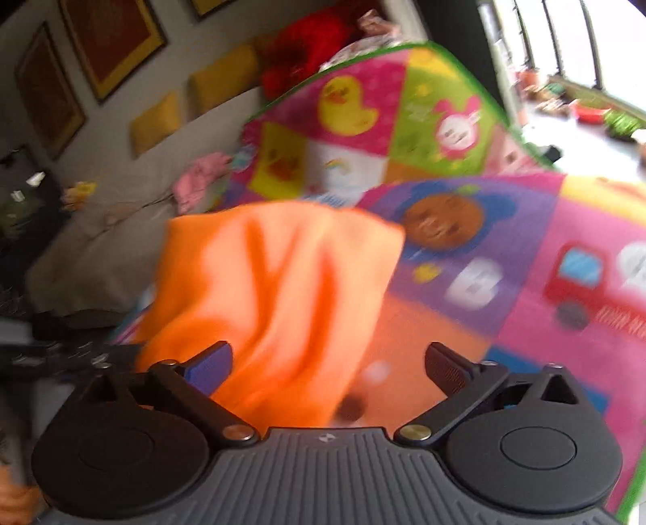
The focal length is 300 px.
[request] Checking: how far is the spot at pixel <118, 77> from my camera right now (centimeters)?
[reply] roughly 120.7 cm
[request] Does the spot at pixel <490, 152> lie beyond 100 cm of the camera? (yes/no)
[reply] no
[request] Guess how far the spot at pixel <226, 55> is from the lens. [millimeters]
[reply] roughly 1111 mm
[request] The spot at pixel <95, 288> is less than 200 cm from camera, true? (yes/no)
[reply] yes
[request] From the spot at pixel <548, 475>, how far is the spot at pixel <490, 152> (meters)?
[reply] roughly 0.603 m
